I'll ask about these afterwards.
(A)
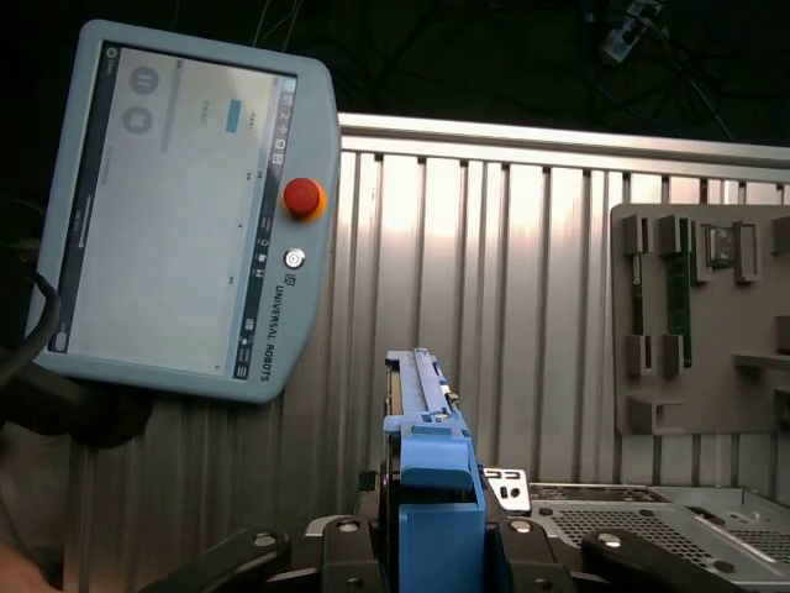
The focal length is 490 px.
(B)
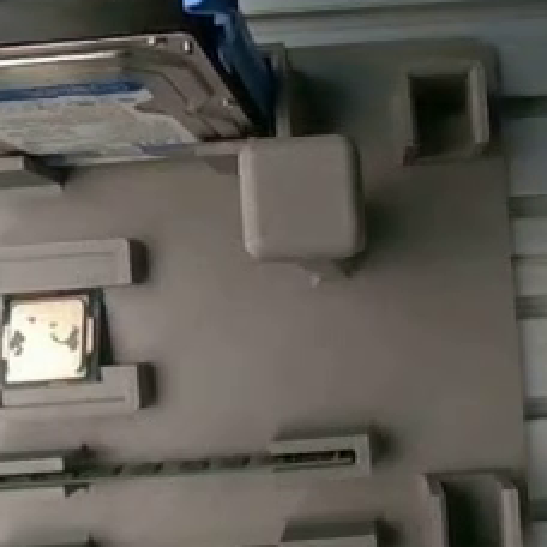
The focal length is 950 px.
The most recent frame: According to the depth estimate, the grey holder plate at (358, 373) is 0.365 m from the camera.
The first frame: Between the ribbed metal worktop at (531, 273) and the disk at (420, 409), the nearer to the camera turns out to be the disk.
